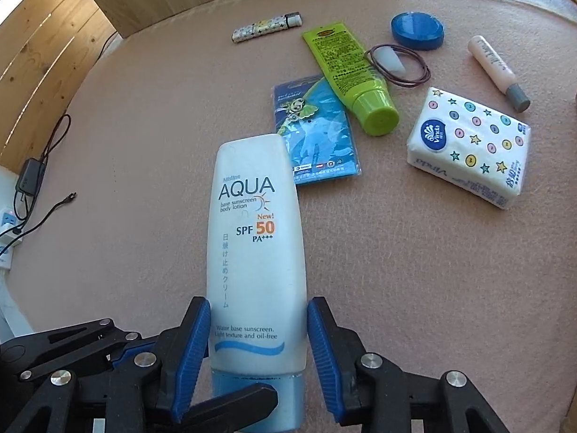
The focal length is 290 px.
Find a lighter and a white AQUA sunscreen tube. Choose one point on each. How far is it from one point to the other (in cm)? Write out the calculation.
Lighter: pixel (268, 28), depth: about 26.4 cm
White AQUA sunscreen tube: pixel (256, 251), depth: about 11.0 cm
Difference in the image plane: about 22.9 cm
Depth difference = 26.4 - 11.0 = 15.4 cm
Total distance = sqrt(difference in the image plane^2 + depth difference^2) = sqrt(22.9^2 + 15.4^2) = 27.6 cm
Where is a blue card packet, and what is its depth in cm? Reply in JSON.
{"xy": [315, 133], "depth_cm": 19.8}
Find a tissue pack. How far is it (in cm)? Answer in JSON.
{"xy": [471, 145], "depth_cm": 12.7}
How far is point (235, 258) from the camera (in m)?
0.11
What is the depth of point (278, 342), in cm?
10.0
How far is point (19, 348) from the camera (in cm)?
10.4
